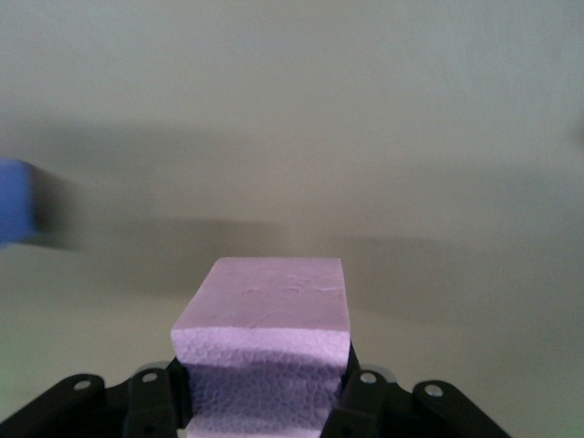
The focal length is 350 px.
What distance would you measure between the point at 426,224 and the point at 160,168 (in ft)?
0.671

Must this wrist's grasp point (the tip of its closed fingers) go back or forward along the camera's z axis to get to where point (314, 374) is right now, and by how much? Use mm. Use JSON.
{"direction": "back", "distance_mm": 41}

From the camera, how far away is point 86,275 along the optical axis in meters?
0.295

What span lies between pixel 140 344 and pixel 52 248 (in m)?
0.111

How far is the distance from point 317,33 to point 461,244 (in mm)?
186

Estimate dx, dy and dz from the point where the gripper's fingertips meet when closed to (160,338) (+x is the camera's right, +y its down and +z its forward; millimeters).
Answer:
(-111, 41, 151)

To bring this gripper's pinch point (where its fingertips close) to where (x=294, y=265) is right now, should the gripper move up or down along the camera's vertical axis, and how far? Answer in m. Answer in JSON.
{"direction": "up", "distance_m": 0.044}

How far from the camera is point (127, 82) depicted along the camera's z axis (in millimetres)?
241

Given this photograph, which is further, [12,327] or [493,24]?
[12,327]

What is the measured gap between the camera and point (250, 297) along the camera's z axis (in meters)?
0.135

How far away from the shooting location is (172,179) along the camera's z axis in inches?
10.38

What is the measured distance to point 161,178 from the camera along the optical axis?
0.865 feet

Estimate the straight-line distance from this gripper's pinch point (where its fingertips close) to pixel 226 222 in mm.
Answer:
133

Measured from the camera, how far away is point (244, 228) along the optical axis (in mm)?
275

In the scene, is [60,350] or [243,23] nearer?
[243,23]

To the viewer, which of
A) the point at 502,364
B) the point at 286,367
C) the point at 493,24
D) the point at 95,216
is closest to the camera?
the point at 286,367

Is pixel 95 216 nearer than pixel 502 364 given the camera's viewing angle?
Yes

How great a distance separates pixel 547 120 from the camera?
0.240 m

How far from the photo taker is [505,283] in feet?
0.934

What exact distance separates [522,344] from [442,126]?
0.207 m

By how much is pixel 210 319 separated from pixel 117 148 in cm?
18.9

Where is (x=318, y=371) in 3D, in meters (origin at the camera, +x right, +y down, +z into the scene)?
(0.008, 0.052, 0.122)

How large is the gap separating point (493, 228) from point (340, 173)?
125 millimetres

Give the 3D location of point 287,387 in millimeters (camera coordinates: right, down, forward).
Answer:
(-3, 59, 127)

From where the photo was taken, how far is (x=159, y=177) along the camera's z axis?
10.39 inches

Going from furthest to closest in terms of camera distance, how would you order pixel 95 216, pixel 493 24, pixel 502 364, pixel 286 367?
1. pixel 502 364
2. pixel 95 216
3. pixel 493 24
4. pixel 286 367

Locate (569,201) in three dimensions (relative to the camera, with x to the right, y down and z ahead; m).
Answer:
(0.204, -0.016, 0.259)
